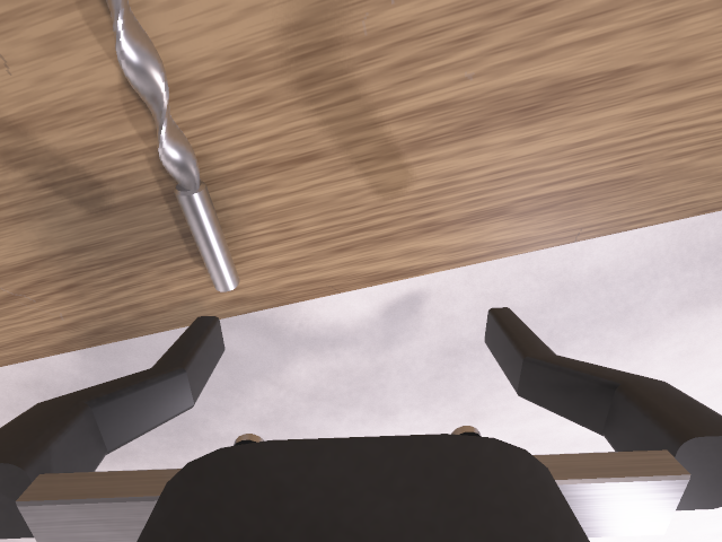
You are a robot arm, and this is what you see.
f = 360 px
Operator: To grab the drill bit, do I steer left or right? Tell me briefly.
Robot: Left for the drill bit.
Operator: Determine whether the gripper is lined up with the surface at (134, 273) to a tolerance of 41 millimeters. Reply YES or NO.
Robot: NO
Operator: whats the distance gripper tips -> the surface at (535, 185)
Measure in millimetres. Tell me briefly.
Robot: 79 millimeters from the fingertips.
Operator: For the fingers to point straight at the surface at (687, 71), how much horizontal and vertical travel is needed in millimetres? Tell me briefly.
Robot: About 95 millimeters right and 77 millimeters up.
Operator: depth from camera for the drill bit
Measure in millimetres. Tell me briefly.
Robot: It's 102 millimeters away.
